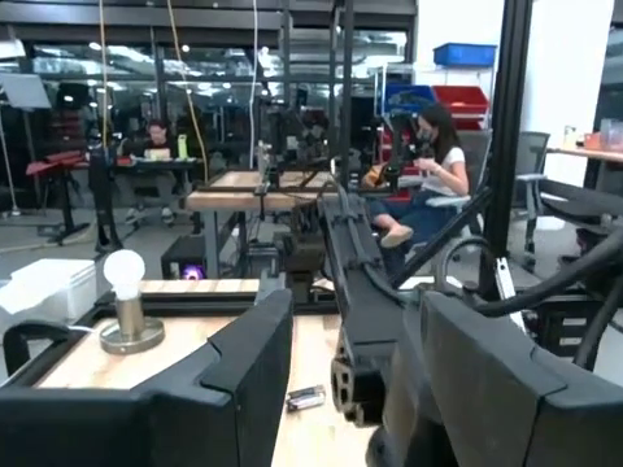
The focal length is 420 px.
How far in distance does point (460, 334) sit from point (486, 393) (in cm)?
1.2

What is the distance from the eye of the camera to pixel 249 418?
65 millimetres

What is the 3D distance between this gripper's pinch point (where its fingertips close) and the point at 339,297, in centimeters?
25.3

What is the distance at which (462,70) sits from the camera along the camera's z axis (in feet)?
13.592

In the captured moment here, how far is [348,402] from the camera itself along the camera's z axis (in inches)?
10.67

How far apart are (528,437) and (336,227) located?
0.352 m

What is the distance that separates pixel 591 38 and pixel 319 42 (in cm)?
255.4

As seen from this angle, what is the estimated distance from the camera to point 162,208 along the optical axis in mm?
4684

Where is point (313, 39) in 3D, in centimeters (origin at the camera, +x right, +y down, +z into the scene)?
(2.2, -206.1, 447.0)

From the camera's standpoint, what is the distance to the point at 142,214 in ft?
15.407

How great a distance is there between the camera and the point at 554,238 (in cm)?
354.5

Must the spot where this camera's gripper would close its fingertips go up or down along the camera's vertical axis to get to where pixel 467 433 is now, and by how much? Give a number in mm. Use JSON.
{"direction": "down", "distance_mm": 18}

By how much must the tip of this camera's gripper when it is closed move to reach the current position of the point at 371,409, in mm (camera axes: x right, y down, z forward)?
(25, 90, 152)

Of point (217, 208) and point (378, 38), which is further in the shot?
point (378, 38)

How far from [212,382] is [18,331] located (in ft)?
2.549

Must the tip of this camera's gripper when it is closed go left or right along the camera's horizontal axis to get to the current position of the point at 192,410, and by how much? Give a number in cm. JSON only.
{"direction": "left", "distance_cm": 2.5}

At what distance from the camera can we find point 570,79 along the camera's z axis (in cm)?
375.3

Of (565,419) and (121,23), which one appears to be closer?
(565,419)

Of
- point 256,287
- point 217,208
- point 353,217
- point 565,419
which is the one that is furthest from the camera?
point 217,208

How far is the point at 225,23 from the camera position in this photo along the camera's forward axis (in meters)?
4.444

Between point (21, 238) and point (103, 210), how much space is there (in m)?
1.108

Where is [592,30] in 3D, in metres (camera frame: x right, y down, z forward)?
(2.503, -1.810, 3.665)

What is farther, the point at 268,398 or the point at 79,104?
the point at 79,104

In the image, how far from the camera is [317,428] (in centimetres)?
50.3

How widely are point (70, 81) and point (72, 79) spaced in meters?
0.020

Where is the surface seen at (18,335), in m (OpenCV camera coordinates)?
(-0.470, 0.164, 0.677)

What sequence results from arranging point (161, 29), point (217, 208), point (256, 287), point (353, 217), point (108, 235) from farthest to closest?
point (161, 29) → point (108, 235) → point (217, 208) → point (256, 287) → point (353, 217)
